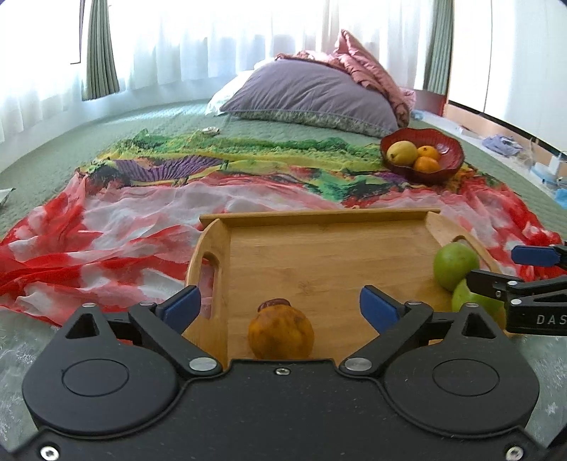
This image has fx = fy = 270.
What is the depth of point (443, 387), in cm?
4.5
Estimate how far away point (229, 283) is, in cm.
27.3
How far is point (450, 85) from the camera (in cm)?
132.0
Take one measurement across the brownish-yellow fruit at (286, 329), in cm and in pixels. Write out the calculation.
Physical size ≈ 5.0 cm
Edges: (247, 329), (313, 329)
Size in pixels = 313 − 247 = 66 px
